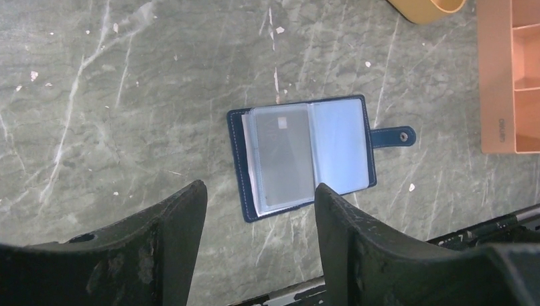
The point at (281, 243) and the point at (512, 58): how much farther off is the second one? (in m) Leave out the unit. 0.083
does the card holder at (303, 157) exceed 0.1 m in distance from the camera Yes
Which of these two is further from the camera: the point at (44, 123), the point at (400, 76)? point at (400, 76)
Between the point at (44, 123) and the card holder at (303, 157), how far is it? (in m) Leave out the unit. 0.212
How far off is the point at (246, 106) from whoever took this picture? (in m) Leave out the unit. 0.271
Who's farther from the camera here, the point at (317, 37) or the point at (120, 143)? point at (317, 37)
